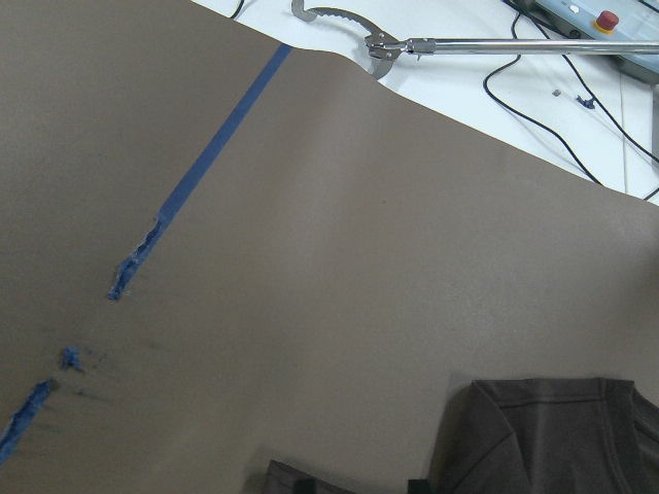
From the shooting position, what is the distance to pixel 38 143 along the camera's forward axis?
29.2cm

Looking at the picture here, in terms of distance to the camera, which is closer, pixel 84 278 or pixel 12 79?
pixel 84 278

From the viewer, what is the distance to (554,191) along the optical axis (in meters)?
0.389

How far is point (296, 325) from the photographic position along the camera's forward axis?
0.273m

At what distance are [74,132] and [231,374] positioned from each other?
0.607ft

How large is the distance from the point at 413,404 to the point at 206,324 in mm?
122

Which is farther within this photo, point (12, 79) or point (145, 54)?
point (145, 54)

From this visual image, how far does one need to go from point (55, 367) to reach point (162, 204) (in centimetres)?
10.9

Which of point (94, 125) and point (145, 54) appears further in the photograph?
point (145, 54)

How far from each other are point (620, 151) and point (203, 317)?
23.48 inches

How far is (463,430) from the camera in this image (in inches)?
10.46

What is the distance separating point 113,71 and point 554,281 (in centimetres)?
34.4

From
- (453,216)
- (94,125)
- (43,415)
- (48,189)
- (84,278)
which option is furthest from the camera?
(453,216)

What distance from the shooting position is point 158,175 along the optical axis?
0.988 ft

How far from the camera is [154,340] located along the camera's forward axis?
0.816ft

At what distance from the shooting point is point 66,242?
0.866 ft

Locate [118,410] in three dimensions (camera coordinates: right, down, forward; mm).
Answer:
(-101, 76, 228)

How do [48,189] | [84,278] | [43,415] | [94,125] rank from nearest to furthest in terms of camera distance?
[43,415]
[84,278]
[48,189]
[94,125]

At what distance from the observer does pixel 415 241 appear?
32.6 centimetres

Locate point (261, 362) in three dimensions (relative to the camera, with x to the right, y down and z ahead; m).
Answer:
(-0.037, 0.061, 0.257)

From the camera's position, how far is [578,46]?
640 mm

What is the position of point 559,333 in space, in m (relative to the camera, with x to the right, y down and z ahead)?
(0.151, 0.055, 0.315)

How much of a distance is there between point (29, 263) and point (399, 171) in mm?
243
